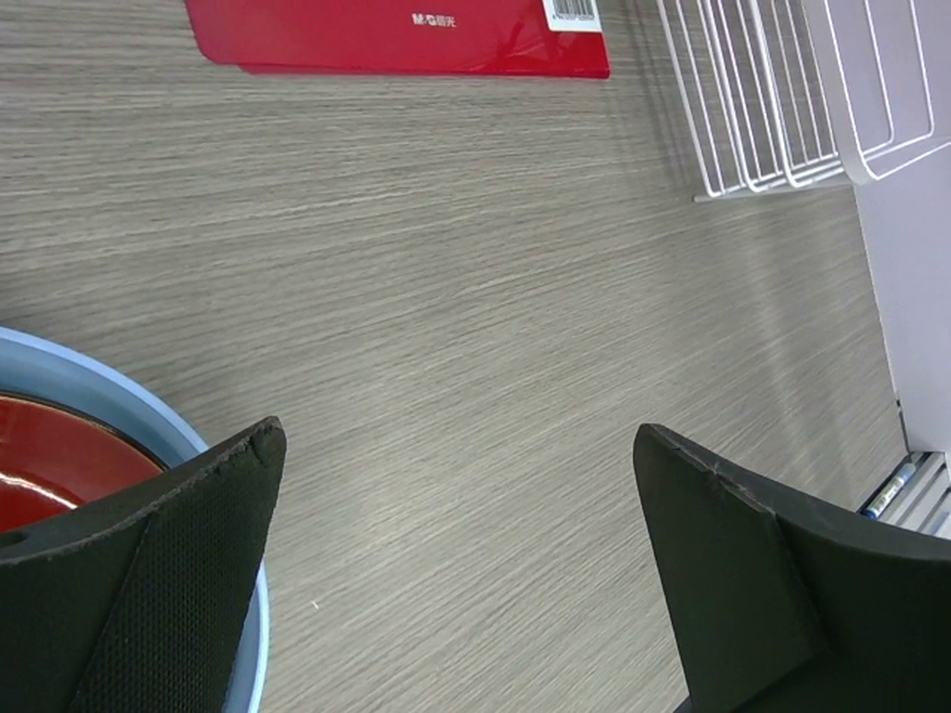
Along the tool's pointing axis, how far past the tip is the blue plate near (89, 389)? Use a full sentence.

Ignoring sideways offset, the blue plate near (89, 389) is ahead of the fingertips along the gripper's pointing direction by 22 millimetres.

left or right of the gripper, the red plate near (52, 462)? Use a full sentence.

To reach the red plate near (52, 462), the hand has to go left.

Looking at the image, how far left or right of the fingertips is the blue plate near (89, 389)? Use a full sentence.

The side-to-side move that centers the gripper on the blue plate near (89, 389) is 111 millimetres left.

